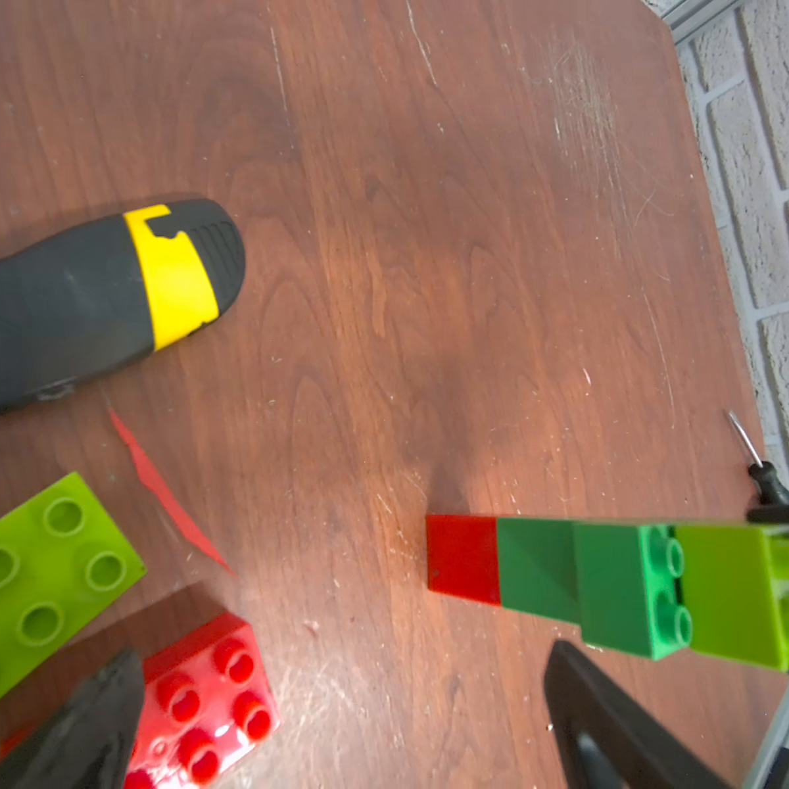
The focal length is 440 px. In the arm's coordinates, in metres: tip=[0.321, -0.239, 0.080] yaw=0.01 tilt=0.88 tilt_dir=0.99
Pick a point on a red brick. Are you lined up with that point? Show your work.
Red brick: at (204, 690)
Going straight down, the gripper lands at: (238, 606)
Gap right in the image ≈ -0.016 m
Gap up in the image ≈ -0.016 m
Image right, in the arm's axes = (cos(yaw), sin(yaw)) = (cos(0.01), sin(0.01)) = (1.000, 0.010)
Image up, in the arm's axes = (-sin(yaw), cos(yaw)) = (-0.010, 1.000)
Move = gap right × image right + gap up × image up = -0.016 × (1.000, 0.010) + (-0.016) × (-0.010, 1.000) = (-0.016, -0.016) m
New position = tip + move = (0.321, -0.239) + (-0.016, -0.016) = (0.305, -0.255) m
Distance to move = √((-0.016)² + (-0.016)²) = 0.023 m
Lined up (within 0.02 m)? 0.023 ≥ 0.02, so no
